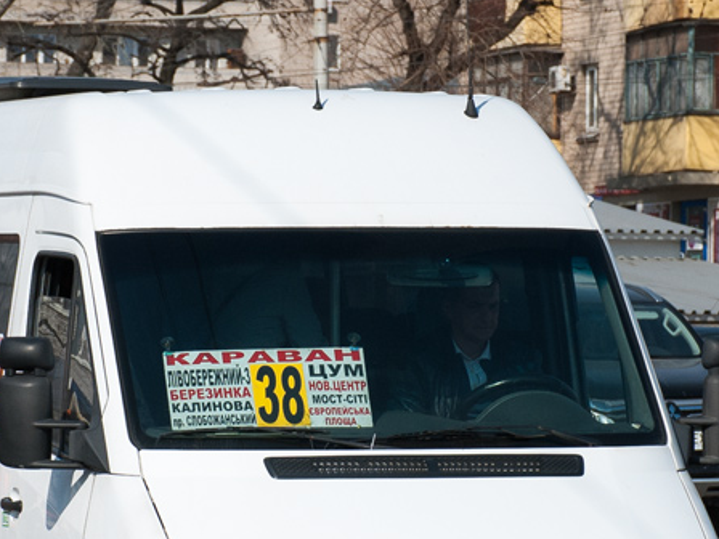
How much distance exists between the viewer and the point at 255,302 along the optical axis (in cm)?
753

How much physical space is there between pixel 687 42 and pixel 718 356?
54.0 meters

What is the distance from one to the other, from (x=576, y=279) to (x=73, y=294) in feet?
4.75

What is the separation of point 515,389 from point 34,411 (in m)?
1.34

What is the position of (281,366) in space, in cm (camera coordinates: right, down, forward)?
(-21, 26, 741)

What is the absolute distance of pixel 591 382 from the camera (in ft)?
25.1

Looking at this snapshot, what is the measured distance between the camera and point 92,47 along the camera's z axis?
50.7 meters

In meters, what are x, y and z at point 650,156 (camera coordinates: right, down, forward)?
(6.59, -2.56, 62.06)

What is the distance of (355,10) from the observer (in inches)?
2632

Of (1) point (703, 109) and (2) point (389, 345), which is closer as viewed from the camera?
(2) point (389, 345)

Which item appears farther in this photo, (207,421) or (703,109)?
(703,109)

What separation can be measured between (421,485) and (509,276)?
37.1 inches

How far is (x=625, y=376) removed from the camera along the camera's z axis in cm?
770

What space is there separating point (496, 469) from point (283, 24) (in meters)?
48.2

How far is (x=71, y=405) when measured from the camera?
750 centimetres

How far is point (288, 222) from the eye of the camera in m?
7.70

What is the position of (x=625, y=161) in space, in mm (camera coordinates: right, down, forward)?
(6135, -2499, 63357)

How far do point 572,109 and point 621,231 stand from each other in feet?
71.5

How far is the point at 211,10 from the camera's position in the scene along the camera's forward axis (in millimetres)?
51967

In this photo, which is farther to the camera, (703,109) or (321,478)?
(703,109)

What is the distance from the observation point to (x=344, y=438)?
7.28m
